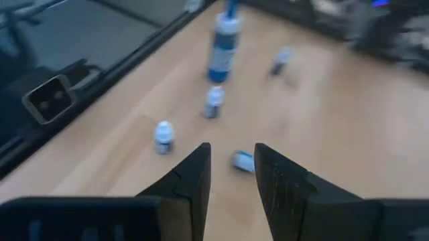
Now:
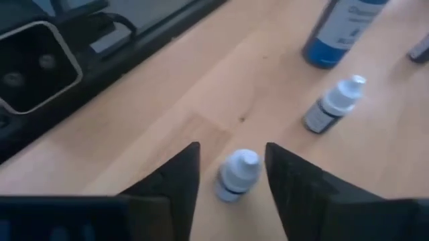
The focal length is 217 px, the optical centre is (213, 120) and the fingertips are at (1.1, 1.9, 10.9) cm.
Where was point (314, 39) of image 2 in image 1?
[208, 69]
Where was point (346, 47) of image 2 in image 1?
[225, 70]
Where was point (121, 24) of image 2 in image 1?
[93, 70]
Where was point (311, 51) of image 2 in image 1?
[209, 75]
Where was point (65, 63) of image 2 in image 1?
[66, 95]
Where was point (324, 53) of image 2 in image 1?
[215, 75]
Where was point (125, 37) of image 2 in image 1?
[94, 77]
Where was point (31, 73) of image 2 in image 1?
[51, 101]
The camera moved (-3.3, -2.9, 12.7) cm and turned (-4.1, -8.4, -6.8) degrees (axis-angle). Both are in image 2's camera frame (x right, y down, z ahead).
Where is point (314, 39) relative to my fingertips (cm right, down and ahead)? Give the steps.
Match in image 1: (208, 69)
Lens distortion: small
Without the rotation = (208, 69) rotated by (4.1, 8.4, 6.8) degrees = (247, 53)
Shift in x = 247 - 314 = -67 px
Pixels from centre = 247 - 213 = 34 px
Depth = (focal length · move right - pixels from centre · move ahead) / shift = (217 · (-3.3) - 34 · 12.7) / (-67) = (-716.1 - 431.8) / (-67) = -1147.9 / (-67) = 17.1 cm
Right of the camera = (x - centre x) · depth / focal length = (314 - 213) · 17.1 / 217 = 8.0 cm
Down from the camera = (y - centre y) · depth / focal length = (39 - 120) · 17.1 / 217 = -6.4 cm
Offset = (right, down, depth) - fingertips = (8.0, -6.4, 17.1) - (1.1, 1.9, 10.9) = (6.9, -8.3, 6.2) cm
Between the fingers? no
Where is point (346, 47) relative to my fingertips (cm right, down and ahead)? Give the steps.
Match in image 1: (225, 70)
Lens distortion: small
Without the rotation = (225, 70) rotated by (4.1, 8.4, 6.8) degrees = (265, 56)
Shift in x = 265 - 346 = -81 px
Pixels from centre = 265 - 213 = 52 px
Depth = (focal length · move right - pixels from centre · move ahead) / shift = (217 · (-3.3) - 52 · 12.7) / (-81) = (-716.1 - 660.4) / (-81) = -1376.5 / (-81) = 17.0 cm
Right of the camera ≈ 10.5 cm
Down from the camera ≈ -5.9 cm
Offset = (right, down, depth) - fingertips = (10.5, -5.9, 17.0) - (1.1, 1.9, 10.9) = (9.4, -7.8, 6.1) cm
Between the fingers? no
